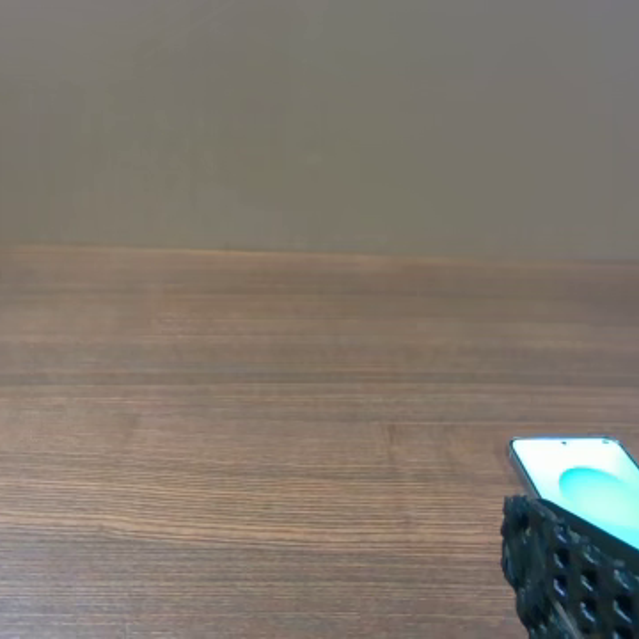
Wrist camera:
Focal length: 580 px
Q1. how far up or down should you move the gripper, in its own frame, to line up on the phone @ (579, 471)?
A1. down: 6.1 in

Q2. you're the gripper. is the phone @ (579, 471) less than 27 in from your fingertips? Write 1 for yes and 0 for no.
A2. 1

